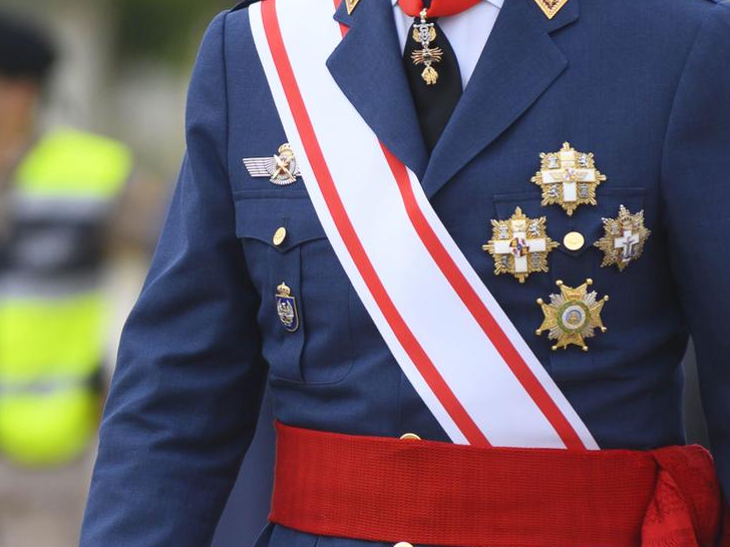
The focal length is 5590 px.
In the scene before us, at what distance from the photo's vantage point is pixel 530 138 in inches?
250

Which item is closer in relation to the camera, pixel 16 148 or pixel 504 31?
pixel 504 31

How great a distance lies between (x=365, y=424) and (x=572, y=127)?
1.35 ft

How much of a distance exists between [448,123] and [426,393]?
344 mm

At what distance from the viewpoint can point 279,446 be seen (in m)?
6.62

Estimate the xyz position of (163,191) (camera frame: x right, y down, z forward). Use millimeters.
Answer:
(-566, -230, 15730)

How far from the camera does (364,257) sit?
6.32 metres

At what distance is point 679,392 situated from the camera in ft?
21.4

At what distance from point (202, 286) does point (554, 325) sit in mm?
526

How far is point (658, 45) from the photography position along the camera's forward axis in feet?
21.0

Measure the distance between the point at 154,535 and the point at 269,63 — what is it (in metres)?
0.62

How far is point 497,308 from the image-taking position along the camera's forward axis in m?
6.25

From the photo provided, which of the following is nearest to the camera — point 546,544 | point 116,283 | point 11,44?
point 546,544

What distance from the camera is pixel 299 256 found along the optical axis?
6.42 m

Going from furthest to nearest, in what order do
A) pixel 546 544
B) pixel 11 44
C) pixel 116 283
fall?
1. pixel 116 283
2. pixel 11 44
3. pixel 546 544

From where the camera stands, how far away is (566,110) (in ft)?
20.9

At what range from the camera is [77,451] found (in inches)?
562

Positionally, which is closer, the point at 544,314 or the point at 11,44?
the point at 544,314

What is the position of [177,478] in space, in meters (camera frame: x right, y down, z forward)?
(-0.22, 0.24, 6.50)

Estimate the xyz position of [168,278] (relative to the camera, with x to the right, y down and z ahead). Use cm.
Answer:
(-23, 1, 659)

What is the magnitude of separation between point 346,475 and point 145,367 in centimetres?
34

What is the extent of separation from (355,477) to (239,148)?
19.3 inches
